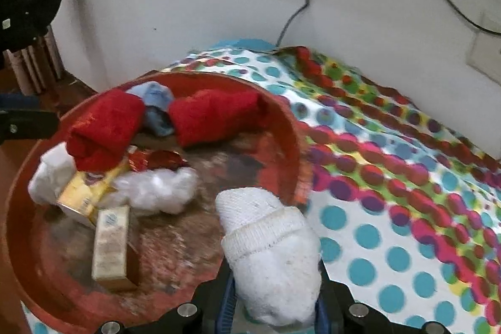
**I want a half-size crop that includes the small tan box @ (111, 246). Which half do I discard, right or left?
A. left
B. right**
B.

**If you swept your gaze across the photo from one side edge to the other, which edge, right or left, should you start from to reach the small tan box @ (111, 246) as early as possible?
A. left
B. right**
A.

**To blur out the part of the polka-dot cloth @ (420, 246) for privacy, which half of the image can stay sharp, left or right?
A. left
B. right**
A.

